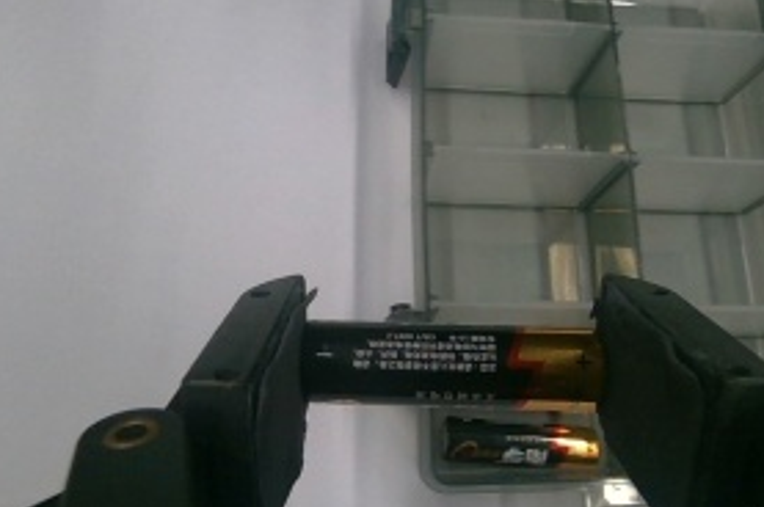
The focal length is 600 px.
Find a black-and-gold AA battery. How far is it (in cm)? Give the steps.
Pixel: (398, 365)
Opposite edges: (451, 403), (453, 325)
Apparent size = sqrt((453 - 451)^2 + (403 - 325)^2) = 78 px
Actual size: about 1.1 cm
Depth = focal length * actual size / apparent size = 600 * 1.1 / 78 = 8.5 cm
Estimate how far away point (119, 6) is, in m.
0.234
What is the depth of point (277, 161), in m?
0.222
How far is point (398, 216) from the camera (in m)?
0.220
